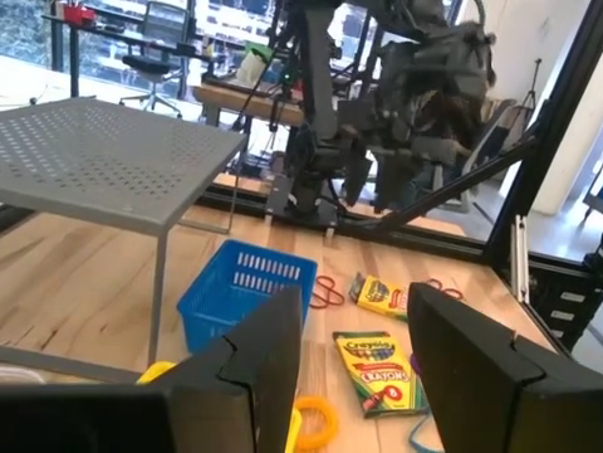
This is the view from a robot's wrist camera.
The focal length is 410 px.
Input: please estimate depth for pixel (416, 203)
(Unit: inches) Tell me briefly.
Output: The z-distance from the camera to pixel (416, 203) is 27.6 inches.
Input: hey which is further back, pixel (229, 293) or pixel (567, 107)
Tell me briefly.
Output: Comparing how far pixel (229, 293) and pixel (567, 107) are from the camera, the farther is pixel (567, 107).
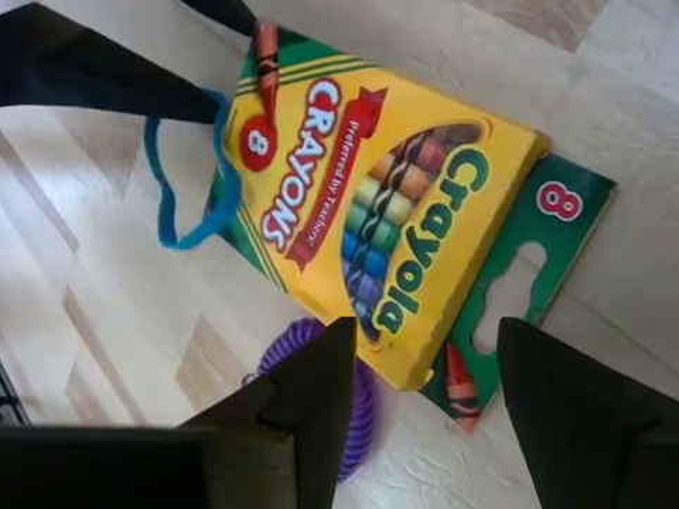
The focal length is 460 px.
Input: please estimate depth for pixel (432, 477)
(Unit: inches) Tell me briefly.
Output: The z-distance from the camera to pixel (432, 477) is 5.0 inches.
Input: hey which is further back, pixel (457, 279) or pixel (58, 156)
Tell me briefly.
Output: Comparing how far pixel (457, 279) and pixel (58, 156) are from the camera, the farther is pixel (58, 156).
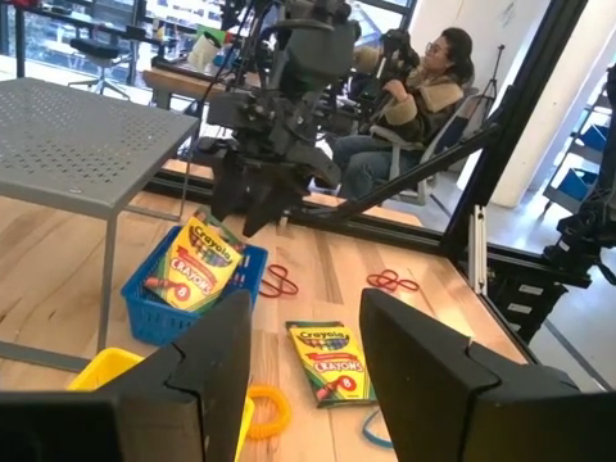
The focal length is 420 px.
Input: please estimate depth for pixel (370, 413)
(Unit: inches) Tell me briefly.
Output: The z-distance from the camera to pixel (370, 413) is 15.0 inches.
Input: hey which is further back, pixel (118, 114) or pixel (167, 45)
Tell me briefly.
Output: Comparing how far pixel (118, 114) and pixel (167, 45) are from the camera, the farther is pixel (167, 45).
